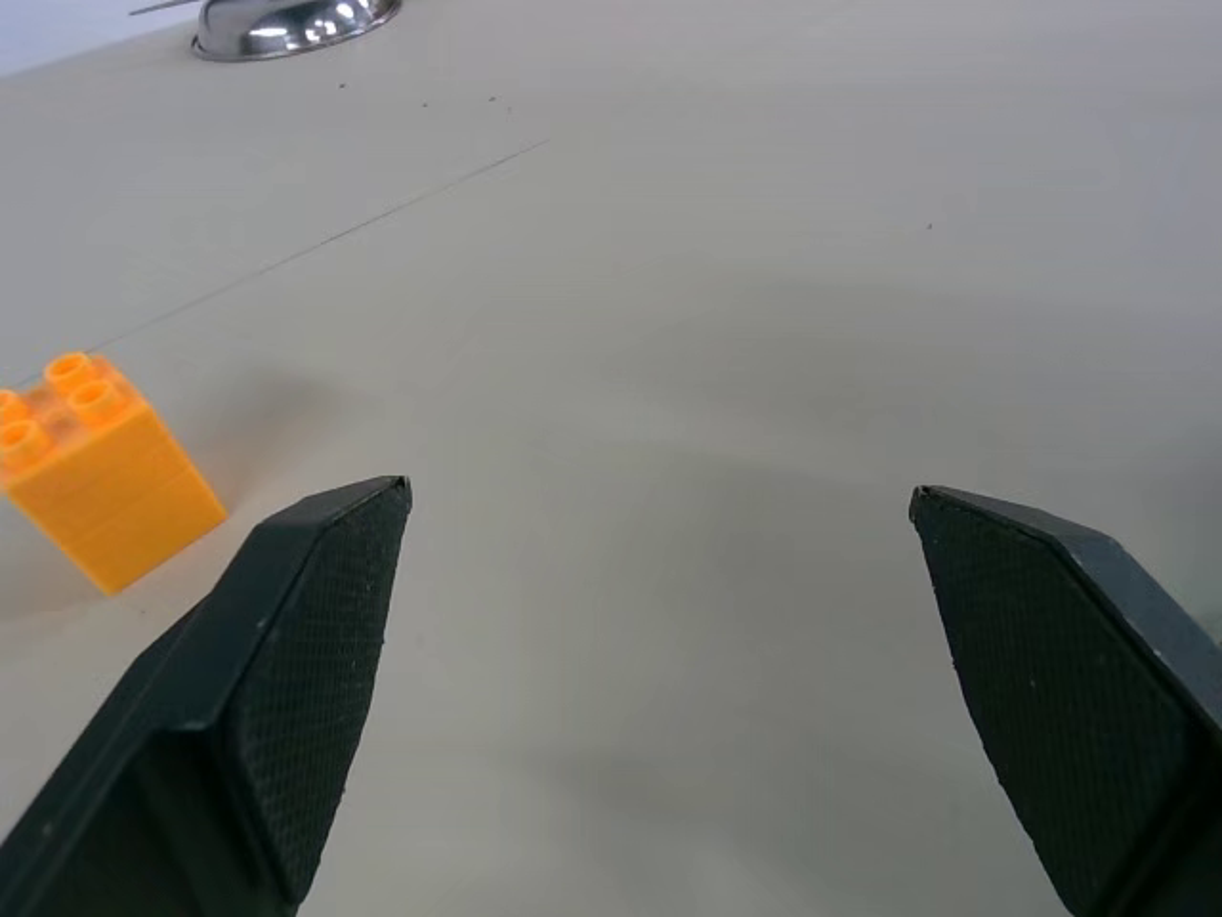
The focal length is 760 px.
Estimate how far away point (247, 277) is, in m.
0.292
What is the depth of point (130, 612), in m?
0.182
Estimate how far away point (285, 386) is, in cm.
23.6
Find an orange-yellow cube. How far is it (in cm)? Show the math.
Position in the image: (102, 470)
Edges: (32, 389), (160, 562)
Apparent size = sqrt((160 - 32)^2 + (562 - 389)^2) = 215 px
True size: about 5.0 cm
Distance from the camera = focal length * true size / apparent size = 760 * 5.0 / 215 = 17.7 cm
